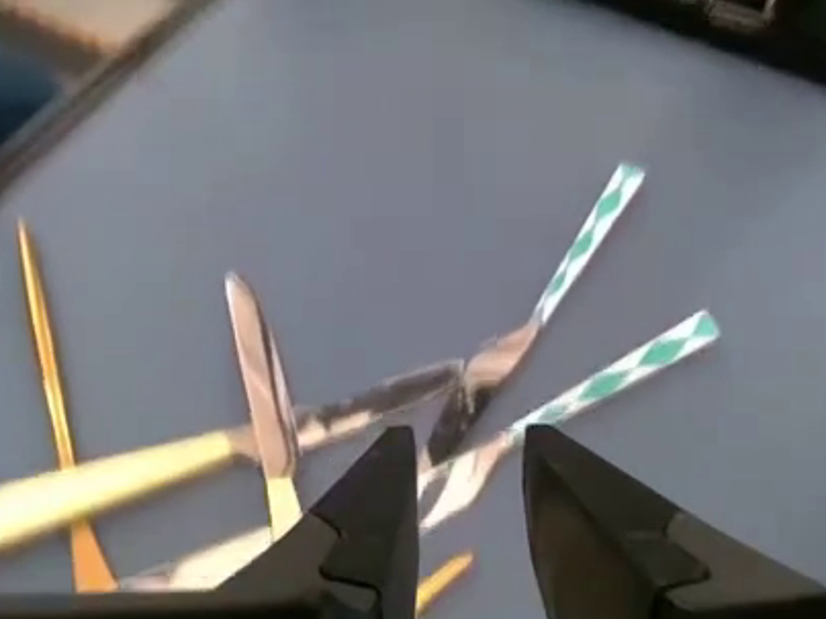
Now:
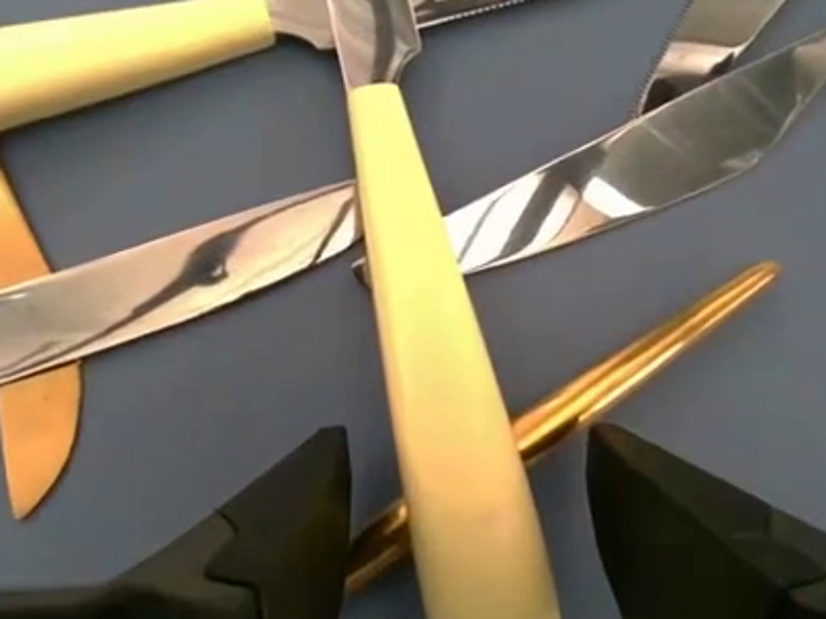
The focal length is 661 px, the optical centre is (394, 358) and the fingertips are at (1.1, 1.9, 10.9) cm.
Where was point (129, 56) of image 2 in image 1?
[160, 475]
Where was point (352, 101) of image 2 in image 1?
[269, 486]
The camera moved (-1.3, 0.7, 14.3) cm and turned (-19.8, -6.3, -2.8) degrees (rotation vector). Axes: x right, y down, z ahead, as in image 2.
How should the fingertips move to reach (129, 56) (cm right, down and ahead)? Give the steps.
Same point in image 1: (160, 475)
Lens distortion: small
Corrected for the turn = (160, 475) rotated by (19.8, 6.3, 2.8) degrees = (240, 235)
Parallax in y = 235 - 56 = 179 px
Pixels from centre = 235 - 358 = -123 px
Depth = (focal length * move down - pixels from centre * move ahead) / parallax = (661 * 0.7 - (-123) * 14.3) / 179 = (462.7 - (-1758.9)) / 179 = 2221.6 / 179 = 12.4 cm
Right of the camera = (x - centre x) * depth / focal length = (129 - 394) * 12.4 / 661 = -5.0 cm
Down from the camera = (y - centre y) * depth / focal length = (56 - 358) * 12.4 / 661 = -5.7 cm
From the fingertips = (right, down, depth) - fingertips = (-5.0, -5.7, 12.4) - (1.1, 1.9, 10.9) = (-6.1, -7.6, 1.5) cm
Would the fingertips close on that exact spot? no
